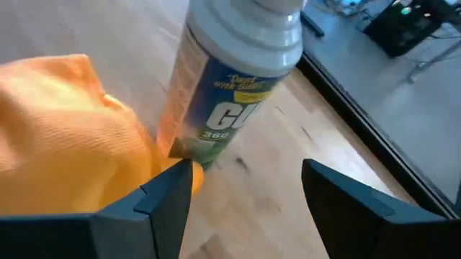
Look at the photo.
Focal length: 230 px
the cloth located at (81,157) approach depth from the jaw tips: 3.7 centimetres
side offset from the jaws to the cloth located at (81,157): 10.7 centimetres to the left
